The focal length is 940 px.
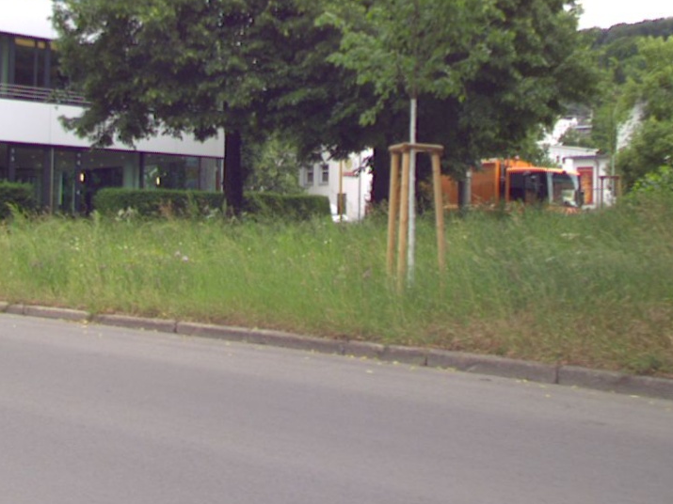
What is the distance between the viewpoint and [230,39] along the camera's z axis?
67.3ft

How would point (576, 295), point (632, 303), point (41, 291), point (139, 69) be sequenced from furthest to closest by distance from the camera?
point (139, 69) → point (41, 291) → point (576, 295) → point (632, 303)

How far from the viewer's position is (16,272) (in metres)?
12.2

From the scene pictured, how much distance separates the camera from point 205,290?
10.4 metres

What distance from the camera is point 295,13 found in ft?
72.1

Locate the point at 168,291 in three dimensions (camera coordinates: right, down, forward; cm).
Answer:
(-189, 44, 1045)

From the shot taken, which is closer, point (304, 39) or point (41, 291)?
point (41, 291)

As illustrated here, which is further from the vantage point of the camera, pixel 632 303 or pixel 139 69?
pixel 139 69

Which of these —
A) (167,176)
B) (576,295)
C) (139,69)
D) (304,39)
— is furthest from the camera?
(167,176)

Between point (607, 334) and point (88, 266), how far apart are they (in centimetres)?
740

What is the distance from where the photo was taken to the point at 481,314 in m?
8.73

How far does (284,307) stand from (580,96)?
567 inches

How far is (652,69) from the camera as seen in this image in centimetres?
5887

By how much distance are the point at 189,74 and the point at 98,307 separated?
1223 centimetres

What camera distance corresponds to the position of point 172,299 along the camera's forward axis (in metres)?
10.4

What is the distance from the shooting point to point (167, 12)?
1954cm

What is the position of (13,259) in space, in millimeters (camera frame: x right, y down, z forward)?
(-4199, 118, 11847)

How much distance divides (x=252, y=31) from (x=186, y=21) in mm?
1603

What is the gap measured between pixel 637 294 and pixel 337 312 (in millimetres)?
2606

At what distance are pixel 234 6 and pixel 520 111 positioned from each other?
6540 millimetres

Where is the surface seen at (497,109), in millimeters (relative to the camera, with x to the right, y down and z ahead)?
(3383, -2980, 20448)

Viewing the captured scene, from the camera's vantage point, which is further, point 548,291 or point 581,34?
point 581,34

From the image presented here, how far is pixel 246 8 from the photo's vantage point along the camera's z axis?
2033 cm
